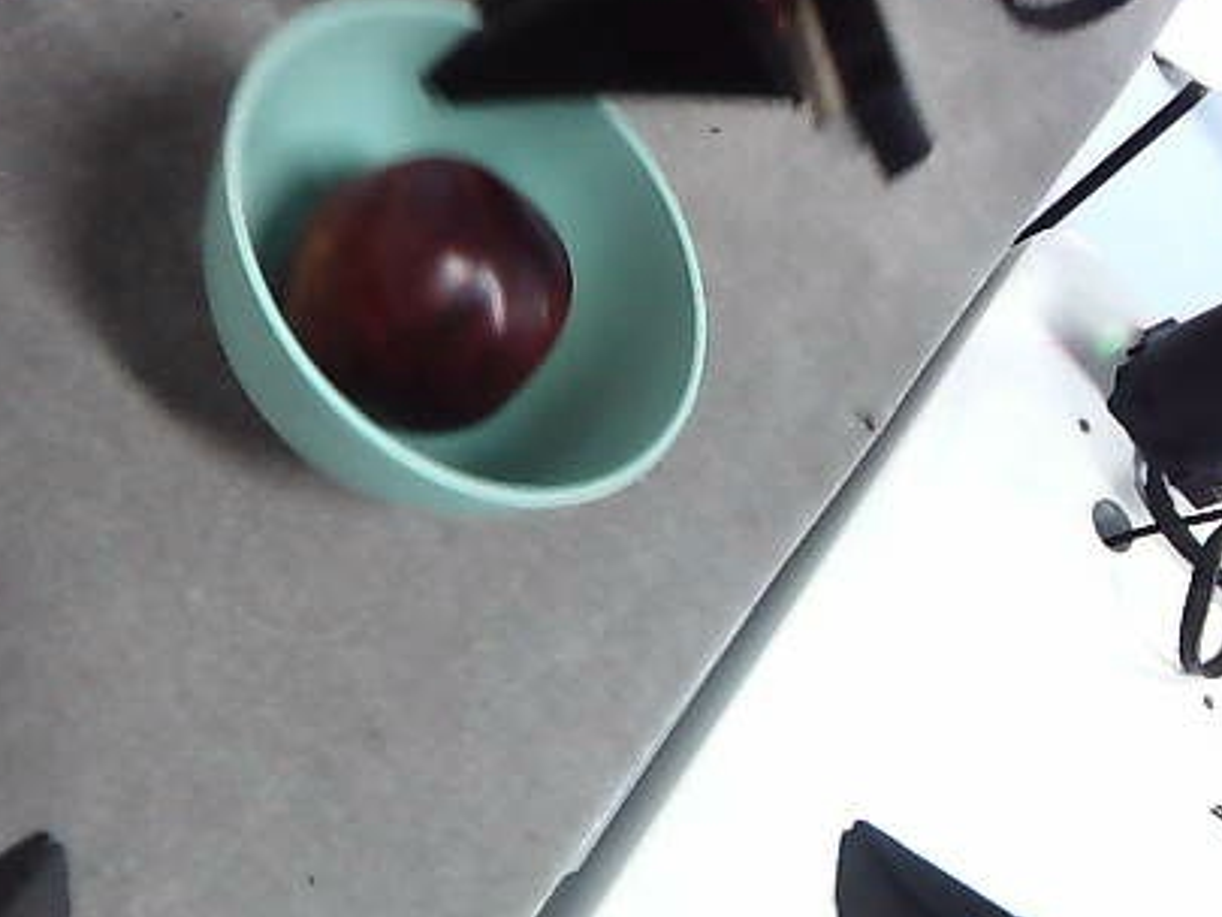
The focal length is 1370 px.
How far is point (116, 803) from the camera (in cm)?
29.4
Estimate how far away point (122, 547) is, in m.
0.31
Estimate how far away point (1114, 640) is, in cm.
47.1
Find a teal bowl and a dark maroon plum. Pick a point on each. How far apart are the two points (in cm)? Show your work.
Teal bowl: pixel (330, 104), depth ≈ 32.0 cm
Dark maroon plum: pixel (429, 285), depth ≈ 29.8 cm
Offset across the image ≈ 5.2 cm
Depth offset = 32.0 − 29.8 = 2.2 cm
Distance = √(offset across the image² + depth offset²) = √(5.2² + 2.2²) = 5.6 cm
